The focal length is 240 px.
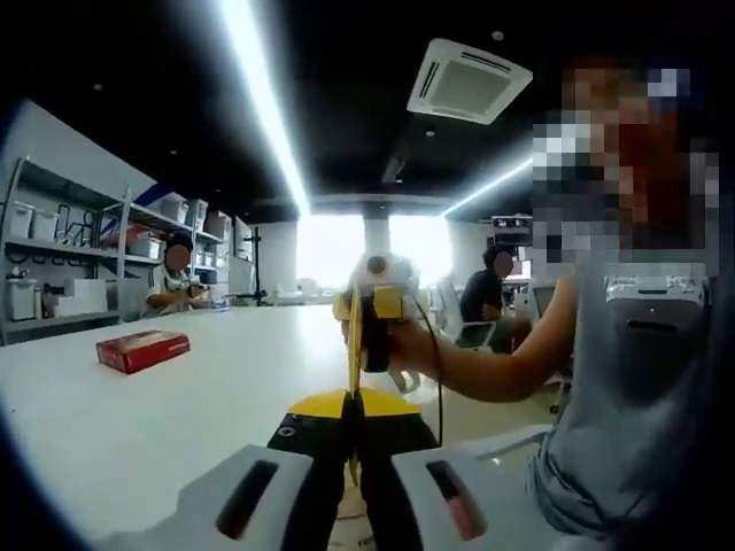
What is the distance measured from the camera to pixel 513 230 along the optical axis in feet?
7.250

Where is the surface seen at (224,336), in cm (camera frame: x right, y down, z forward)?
(-48.7, 20.5, 75.4)

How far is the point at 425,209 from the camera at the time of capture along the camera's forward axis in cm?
483.6

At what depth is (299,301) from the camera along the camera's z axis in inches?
124.95

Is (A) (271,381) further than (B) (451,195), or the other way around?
(B) (451,195)

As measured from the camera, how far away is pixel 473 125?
226.9 centimetres

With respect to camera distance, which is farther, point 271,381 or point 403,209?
point 403,209

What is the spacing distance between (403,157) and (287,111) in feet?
5.871

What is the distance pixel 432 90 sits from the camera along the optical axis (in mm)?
1518

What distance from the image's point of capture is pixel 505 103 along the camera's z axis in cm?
146.7

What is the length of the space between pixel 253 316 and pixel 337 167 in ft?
9.716

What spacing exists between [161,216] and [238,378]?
308.8cm

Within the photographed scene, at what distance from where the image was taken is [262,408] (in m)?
0.297

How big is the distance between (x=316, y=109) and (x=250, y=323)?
233.0 cm

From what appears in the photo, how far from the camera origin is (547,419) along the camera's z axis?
1.071 meters

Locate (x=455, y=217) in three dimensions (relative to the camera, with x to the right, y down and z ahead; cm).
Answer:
(204.8, -134.2, 489.9)
